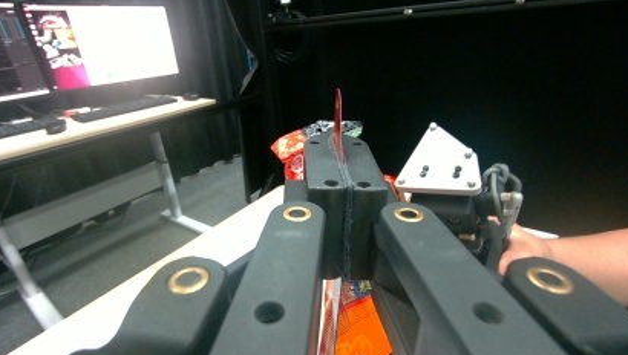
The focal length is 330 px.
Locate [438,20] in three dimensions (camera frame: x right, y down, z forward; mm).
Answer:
(396, -499, 1055)

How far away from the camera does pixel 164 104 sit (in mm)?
1545

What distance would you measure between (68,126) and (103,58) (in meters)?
0.420

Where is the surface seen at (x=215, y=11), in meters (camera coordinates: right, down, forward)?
(-0.716, -1.203, 2.388)

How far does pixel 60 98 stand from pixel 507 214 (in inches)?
74.62

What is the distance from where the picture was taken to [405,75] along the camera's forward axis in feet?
3.872

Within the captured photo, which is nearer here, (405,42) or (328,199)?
(328,199)

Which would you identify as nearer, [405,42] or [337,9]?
[405,42]

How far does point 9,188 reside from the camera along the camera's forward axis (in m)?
1.616

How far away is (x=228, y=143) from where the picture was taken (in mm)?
2821

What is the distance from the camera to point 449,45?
1.057m

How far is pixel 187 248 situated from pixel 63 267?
152.5cm

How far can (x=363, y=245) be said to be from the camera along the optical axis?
0.298 ft

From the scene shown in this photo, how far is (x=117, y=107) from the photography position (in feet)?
4.805

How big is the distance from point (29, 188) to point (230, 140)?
1417 mm

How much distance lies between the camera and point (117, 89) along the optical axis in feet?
5.694

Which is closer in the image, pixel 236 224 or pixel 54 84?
pixel 236 224

